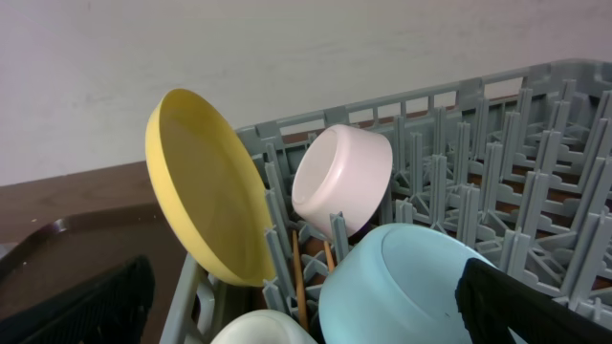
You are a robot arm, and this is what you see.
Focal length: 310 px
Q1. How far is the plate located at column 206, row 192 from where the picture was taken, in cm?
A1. 26.6 centimetres

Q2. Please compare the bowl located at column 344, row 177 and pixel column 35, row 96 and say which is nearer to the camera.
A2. the bowl located at column 344, row 177

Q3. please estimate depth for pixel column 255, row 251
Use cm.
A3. 29.1 centimetres

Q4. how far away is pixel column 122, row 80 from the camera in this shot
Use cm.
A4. 57.4 centimetres

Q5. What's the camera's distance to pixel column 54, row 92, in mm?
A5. 586 millimetres

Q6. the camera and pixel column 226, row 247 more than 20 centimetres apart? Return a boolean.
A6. true

